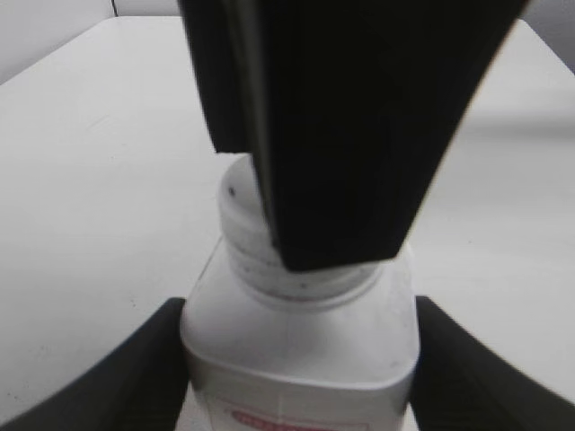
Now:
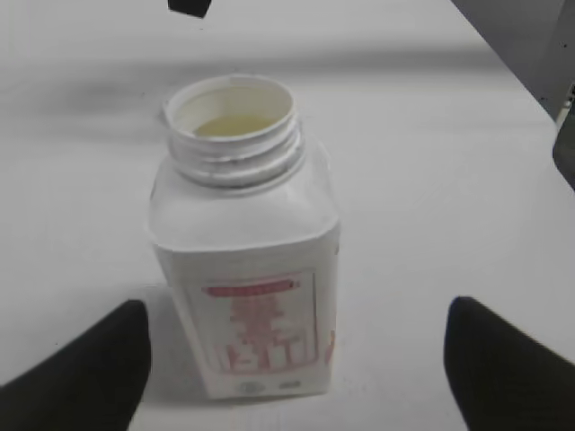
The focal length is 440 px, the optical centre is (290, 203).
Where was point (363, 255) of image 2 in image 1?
hidden
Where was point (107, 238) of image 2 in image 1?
hidden
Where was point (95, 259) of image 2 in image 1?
hidden
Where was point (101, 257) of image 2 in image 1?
hidden
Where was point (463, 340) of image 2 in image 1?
on the gripper
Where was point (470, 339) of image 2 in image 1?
on the gripper
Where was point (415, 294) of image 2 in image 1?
hidden
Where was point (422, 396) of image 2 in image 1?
out of view
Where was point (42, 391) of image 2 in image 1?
on the gripper
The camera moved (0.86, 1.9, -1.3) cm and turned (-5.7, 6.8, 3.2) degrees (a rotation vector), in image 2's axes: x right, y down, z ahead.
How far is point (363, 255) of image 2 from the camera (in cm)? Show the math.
Same point in image 1: hidden, so can't triangulate
Depth by eye ≈ 24.2 cm
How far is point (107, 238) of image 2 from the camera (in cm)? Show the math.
Same point in image 1: hidden, so can't triangulate
Depth by eye ≈ 25.7 cm
